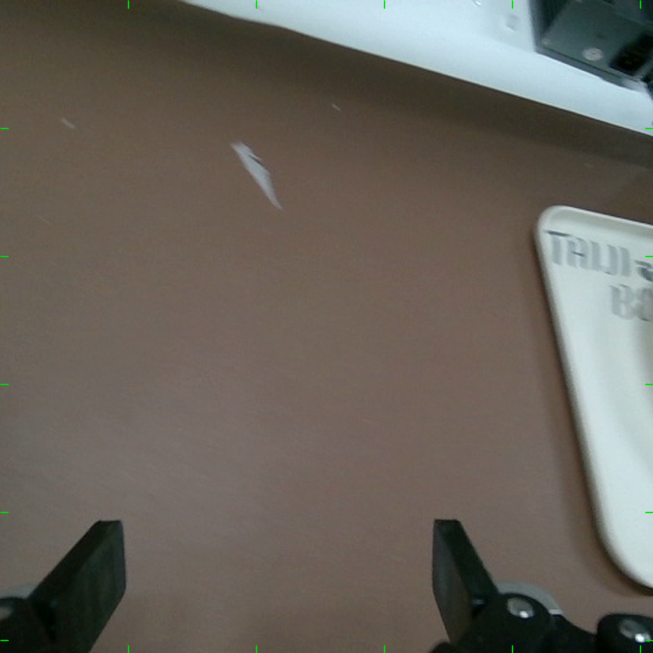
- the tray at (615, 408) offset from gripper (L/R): right 8.1 inches
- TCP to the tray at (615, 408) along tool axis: 6.9 inches
